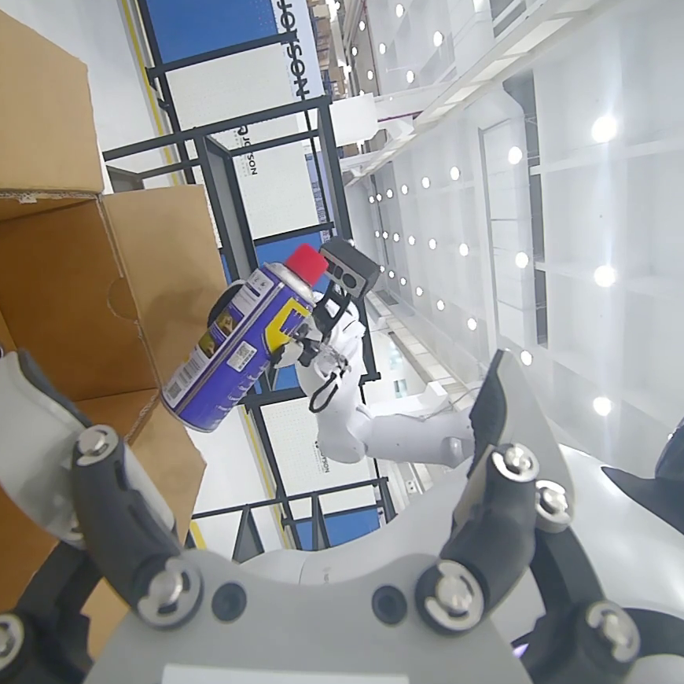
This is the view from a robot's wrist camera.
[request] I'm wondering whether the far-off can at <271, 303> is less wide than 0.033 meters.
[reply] No
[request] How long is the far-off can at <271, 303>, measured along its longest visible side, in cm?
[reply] 19.3 centimeters
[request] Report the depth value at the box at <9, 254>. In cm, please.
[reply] 38.9 centimeters
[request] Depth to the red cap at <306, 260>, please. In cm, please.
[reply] 34.2 centimeters
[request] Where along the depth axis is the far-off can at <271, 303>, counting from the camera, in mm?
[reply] 323 millimeters
